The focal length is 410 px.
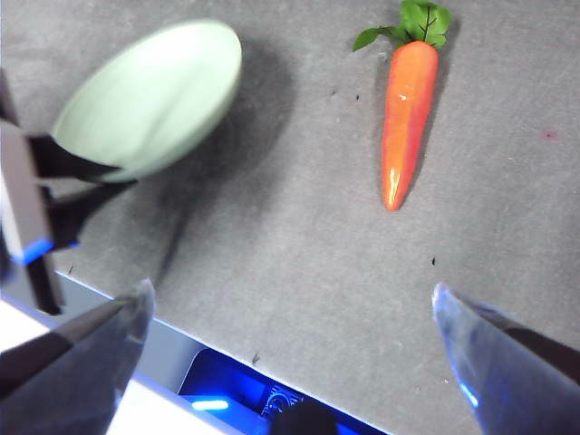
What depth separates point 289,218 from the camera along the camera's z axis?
0.36m

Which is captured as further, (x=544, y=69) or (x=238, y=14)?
(x=238, y=14)

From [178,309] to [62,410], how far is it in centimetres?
29.0

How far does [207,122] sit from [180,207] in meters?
0.11

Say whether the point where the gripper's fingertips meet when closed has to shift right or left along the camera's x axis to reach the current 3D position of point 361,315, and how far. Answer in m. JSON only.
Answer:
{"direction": "right", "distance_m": 0.050}

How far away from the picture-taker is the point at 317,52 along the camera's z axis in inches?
15.95

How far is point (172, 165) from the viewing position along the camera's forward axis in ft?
1.36

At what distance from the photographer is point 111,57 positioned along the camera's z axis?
0.49m

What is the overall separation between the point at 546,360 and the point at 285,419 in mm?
56

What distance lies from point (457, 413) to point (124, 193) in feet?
1.17

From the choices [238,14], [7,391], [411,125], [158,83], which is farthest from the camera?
[238,14]

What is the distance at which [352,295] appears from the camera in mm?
327

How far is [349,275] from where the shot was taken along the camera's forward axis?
33.3 cm

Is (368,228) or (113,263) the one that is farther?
(113,263)

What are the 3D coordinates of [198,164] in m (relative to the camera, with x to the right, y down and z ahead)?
(-0.098, -0.051, 0.405)

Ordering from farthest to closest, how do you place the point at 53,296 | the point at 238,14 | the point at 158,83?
the point at 238,14
the point at 158,83
the point at 53,296

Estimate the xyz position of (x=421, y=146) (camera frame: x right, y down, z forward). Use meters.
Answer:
(0.105, -0.059, 0.347)

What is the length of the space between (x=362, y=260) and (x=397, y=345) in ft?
0.23

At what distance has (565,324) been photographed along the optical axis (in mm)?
280

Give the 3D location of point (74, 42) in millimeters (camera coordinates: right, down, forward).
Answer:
(-279, -219, 515)

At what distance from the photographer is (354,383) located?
1.011 feet

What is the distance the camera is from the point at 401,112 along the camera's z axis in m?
0.33

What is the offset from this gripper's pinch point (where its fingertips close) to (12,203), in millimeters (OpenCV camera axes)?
(-160, -33, 96)

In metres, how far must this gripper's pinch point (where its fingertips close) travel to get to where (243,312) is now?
0.23

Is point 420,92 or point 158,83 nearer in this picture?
point 420,92

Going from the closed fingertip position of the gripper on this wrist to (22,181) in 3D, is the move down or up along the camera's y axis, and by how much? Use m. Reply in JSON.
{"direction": "up", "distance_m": 0.046}

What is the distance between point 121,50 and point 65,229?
30.2 cm
